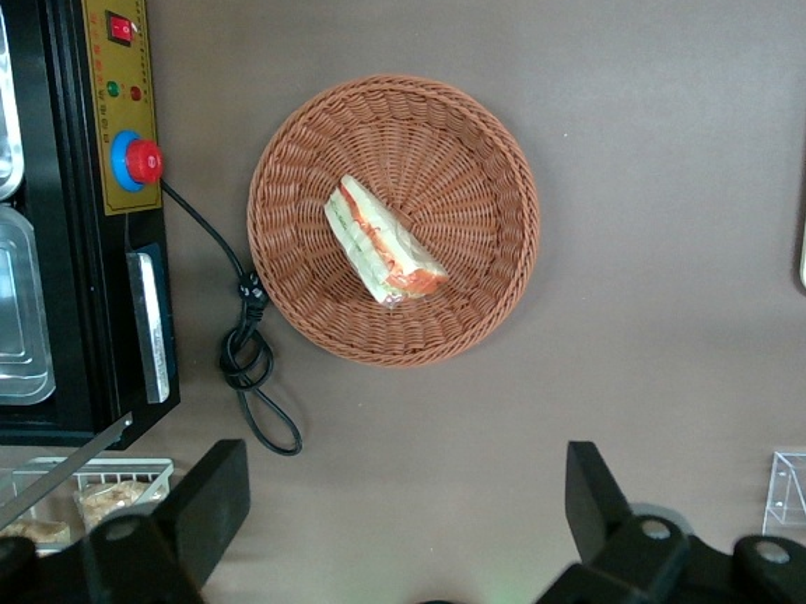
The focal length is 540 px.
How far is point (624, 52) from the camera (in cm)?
55.6
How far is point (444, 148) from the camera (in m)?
0.56
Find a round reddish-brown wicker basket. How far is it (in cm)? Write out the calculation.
Location: (476, 143)
Opposite edges: (246, 220), (539, 220)
Size in the image = 539 - 246 = 293 px
Physical size ≈ 29.1 cm
Depth = focal length × physical size / size in the image = 540 × 29.1 / 293 = 53.6 cm
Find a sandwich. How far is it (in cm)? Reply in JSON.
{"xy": [381, 242], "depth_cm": 49.8}
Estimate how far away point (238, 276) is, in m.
0.60
